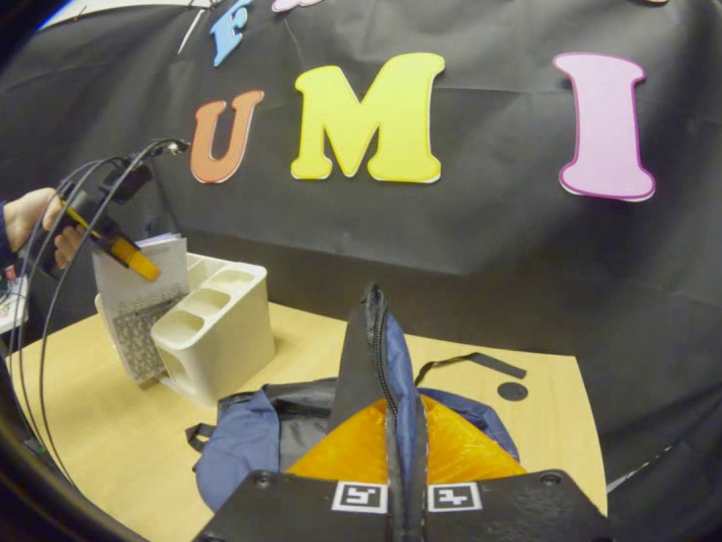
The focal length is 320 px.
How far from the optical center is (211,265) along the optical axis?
1.974 ft

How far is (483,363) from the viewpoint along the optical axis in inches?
22.57

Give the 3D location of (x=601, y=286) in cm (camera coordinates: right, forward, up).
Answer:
(41.1, 44.4, -2.6)

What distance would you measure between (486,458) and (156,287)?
53.2 cm

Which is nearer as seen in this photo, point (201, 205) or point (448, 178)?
point (448, 178)

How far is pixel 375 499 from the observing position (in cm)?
6.2

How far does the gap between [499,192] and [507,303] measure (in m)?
0.231

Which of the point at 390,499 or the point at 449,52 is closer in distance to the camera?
the point at 390,499

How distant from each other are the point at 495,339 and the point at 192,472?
0.610 m

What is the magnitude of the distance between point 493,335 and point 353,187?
1.461 ft

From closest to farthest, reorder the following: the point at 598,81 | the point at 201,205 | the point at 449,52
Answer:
the point at 598,81, the point at 449,52, the point at 201,205

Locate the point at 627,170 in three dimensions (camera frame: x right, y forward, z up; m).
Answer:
(0.400, 0.346, 0.186)

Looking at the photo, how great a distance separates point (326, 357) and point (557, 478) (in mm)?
590

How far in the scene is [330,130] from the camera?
2.107 ft

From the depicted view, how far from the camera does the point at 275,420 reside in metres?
0.403

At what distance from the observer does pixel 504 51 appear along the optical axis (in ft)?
1.360

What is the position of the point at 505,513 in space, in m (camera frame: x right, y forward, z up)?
(0.032, 0.049, -0.066)

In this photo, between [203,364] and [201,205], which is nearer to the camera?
[203,364]

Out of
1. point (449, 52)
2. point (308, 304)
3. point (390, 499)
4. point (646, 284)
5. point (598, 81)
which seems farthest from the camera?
point (308, 304)

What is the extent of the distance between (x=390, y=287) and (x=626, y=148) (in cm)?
53.5

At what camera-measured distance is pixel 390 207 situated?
60.9 centimetres

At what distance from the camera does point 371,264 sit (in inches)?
25.95

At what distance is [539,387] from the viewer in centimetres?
47.9
